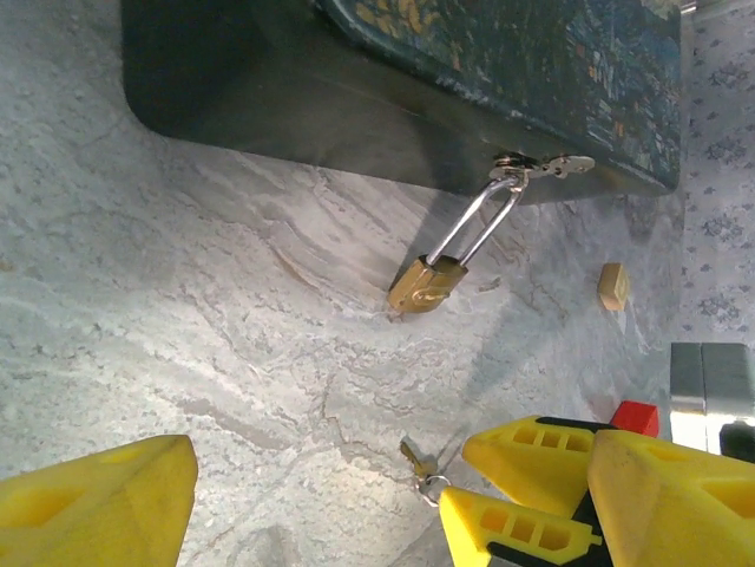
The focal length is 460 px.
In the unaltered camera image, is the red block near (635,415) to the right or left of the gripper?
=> Right.
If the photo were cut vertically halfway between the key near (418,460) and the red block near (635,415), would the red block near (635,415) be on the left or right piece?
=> Right.
